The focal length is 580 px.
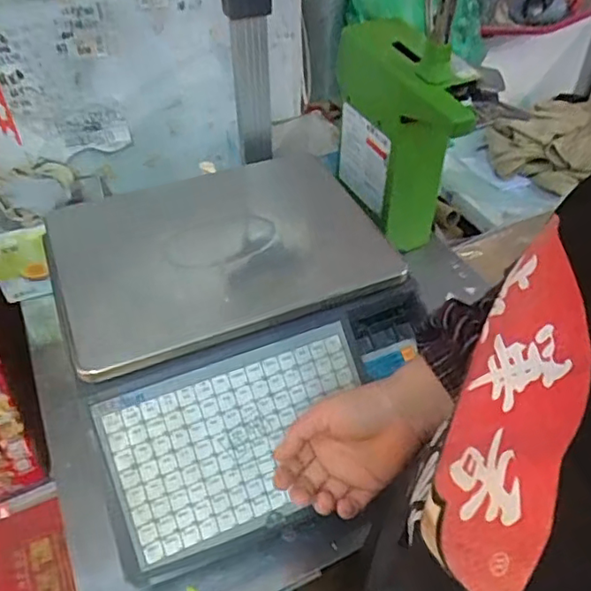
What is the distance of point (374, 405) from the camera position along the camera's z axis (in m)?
0.457

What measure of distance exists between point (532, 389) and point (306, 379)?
333 millimetres

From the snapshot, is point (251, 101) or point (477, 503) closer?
point (477, 503)

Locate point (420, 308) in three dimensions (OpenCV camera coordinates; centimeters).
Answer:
(13.4, 1.4, 61.7)

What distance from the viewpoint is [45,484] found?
898mm

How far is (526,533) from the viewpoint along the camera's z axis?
19.4 cm

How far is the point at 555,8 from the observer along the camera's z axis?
1413 millimetres

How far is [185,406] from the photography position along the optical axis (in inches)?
20.22

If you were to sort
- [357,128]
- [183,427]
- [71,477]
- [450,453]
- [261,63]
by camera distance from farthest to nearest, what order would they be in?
[357,128], [261,63], [71,477], [183,427], [450,453]

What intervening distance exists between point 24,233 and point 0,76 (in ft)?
0.645

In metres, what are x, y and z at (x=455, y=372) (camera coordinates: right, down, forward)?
(0.124, 0.059, 0.444)

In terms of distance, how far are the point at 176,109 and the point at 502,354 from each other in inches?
28.98

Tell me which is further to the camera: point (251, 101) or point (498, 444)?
point (251, 101)

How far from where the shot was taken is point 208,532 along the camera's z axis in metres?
0.506

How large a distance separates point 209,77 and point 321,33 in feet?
1.016

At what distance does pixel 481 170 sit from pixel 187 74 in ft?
2.795

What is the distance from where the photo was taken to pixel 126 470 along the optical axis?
49.4 centimetres

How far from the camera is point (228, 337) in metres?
0.524

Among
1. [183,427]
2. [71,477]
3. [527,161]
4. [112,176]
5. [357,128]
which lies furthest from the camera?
[527,161]

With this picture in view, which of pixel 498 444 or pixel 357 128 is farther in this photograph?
pixel 357 128

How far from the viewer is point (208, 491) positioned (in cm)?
51.0

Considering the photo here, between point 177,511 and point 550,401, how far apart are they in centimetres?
37.7

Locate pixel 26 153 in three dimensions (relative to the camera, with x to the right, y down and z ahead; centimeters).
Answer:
(-36.6, -19.3, 79.0)
